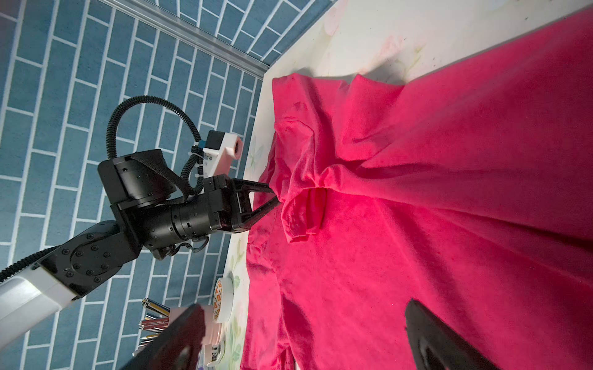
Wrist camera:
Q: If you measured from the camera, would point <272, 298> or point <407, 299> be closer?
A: point <407, 299>
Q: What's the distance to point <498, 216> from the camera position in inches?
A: 4.2
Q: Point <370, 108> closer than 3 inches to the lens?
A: no
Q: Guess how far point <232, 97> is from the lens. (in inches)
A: 23.4
